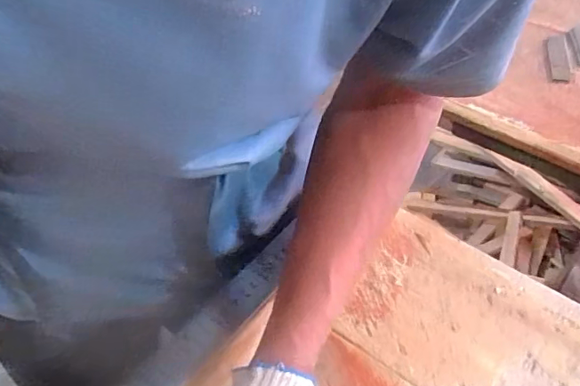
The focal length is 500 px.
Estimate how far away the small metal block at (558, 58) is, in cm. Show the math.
Endpoints: (555, 34), (561, 83)
Actual span ≈ 6.9 cm
Span in the image = √((561 − 555)² + (83 − 34)²) = 49 px
Distance = focal length × actual span ÷ span in the image = 500 × 6.9 ÷ 49 = 70.4 cm
